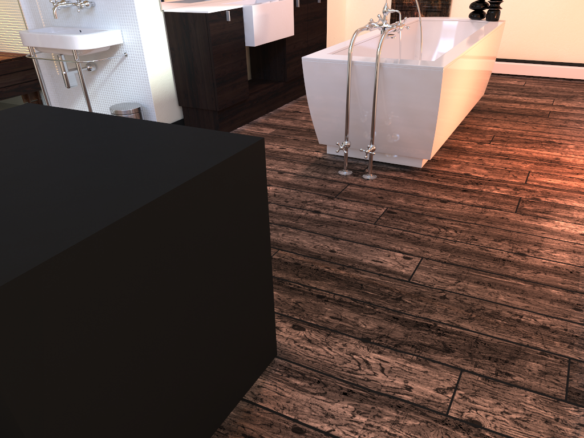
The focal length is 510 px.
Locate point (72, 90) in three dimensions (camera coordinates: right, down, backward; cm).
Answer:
(-169, -114, -387)

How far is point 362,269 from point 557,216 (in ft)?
3.70

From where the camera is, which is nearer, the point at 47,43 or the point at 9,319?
the point at 9,319

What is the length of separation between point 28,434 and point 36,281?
0.27 meters

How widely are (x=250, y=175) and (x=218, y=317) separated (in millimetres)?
371

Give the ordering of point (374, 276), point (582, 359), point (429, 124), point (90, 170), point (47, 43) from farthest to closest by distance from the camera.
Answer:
point (47, 43), point (429, 124), point (374, 276), point (582, 359), point (90, 170)

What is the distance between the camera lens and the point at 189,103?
372 centimetres

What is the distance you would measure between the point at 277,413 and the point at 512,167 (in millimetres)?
2344

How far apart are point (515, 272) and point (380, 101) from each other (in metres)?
1.25

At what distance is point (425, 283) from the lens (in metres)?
2.06

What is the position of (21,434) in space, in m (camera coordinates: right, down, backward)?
(-0.45, 0.32, -0.84)

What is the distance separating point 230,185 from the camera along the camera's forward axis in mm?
1178

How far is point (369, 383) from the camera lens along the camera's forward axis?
1.60 meters

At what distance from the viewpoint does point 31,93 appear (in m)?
3.85

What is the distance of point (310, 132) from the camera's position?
383 centimetres

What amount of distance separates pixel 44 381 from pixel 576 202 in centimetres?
269

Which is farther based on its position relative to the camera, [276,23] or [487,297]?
[276,23]

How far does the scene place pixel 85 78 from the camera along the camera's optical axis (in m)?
3.75

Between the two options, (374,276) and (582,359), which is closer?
(582,359)

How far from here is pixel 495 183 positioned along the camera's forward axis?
2913mm

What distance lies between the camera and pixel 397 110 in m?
2.83

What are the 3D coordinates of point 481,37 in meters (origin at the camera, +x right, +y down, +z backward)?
(1.27, -1.35, -3.39)

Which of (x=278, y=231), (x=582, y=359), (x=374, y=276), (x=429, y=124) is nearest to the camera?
(x=582, y=359)
